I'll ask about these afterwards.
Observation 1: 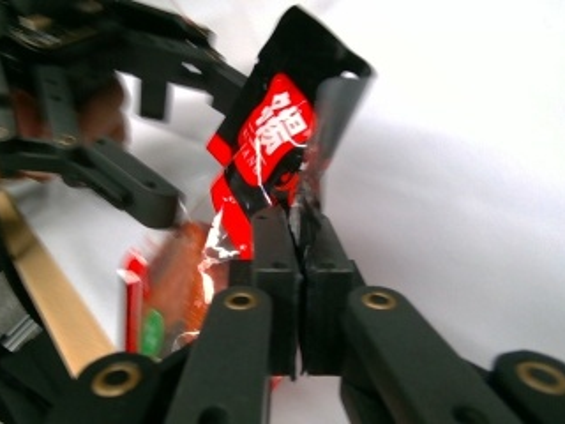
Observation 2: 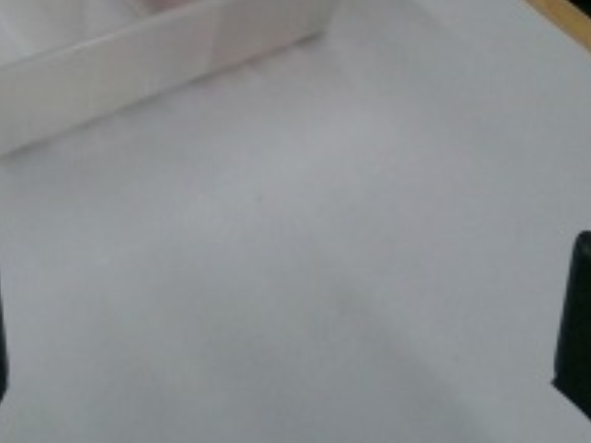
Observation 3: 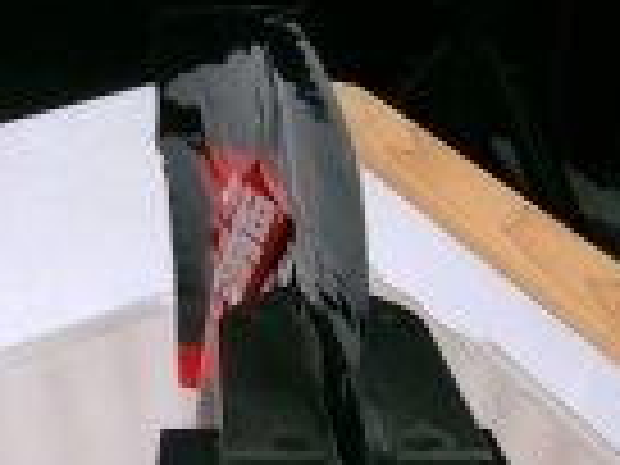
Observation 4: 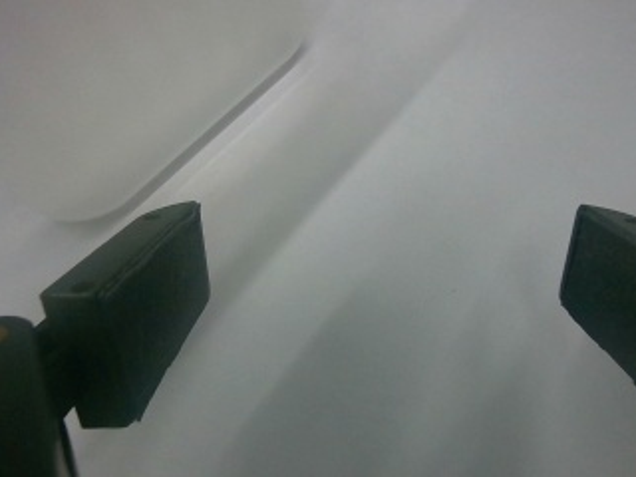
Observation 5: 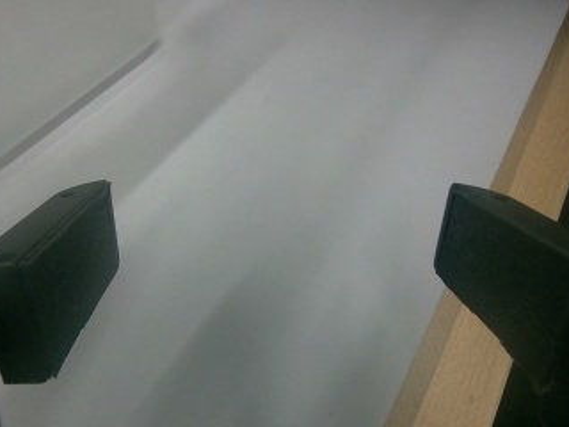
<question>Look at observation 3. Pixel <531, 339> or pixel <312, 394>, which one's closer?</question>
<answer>pixel <312, 394></answer>
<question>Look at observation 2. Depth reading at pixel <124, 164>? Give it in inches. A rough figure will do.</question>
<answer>10</answer>
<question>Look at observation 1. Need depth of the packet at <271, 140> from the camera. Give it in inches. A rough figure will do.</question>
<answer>5</answer>
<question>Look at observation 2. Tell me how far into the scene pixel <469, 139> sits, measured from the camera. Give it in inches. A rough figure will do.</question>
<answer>12</answer>
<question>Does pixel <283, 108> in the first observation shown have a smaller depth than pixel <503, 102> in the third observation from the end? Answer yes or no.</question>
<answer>Yes.</answer>
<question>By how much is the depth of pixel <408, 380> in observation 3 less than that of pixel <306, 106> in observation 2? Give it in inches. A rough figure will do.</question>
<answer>8</answer>
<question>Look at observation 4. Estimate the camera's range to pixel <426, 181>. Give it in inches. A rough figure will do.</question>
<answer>6</answer>
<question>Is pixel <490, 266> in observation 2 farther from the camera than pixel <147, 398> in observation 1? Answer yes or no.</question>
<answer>Yes.</answer>
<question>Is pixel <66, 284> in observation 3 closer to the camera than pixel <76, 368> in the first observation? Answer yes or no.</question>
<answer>No.</answer>
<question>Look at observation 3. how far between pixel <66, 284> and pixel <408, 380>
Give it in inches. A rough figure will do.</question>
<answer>11</answer>
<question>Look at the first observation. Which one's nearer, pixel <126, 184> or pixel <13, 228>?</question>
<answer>pixel <126, 184></answer>
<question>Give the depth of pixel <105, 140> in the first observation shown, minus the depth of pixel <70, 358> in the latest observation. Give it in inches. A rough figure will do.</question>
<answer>1</answer>
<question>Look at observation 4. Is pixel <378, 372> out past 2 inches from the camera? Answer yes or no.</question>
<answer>Yes.</answer>
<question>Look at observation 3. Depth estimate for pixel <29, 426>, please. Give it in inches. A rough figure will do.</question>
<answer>7</answer>
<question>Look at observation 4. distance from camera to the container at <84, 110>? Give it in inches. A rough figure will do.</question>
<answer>5</answer>
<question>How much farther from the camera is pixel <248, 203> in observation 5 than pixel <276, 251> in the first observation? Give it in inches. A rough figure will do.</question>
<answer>3</answer>
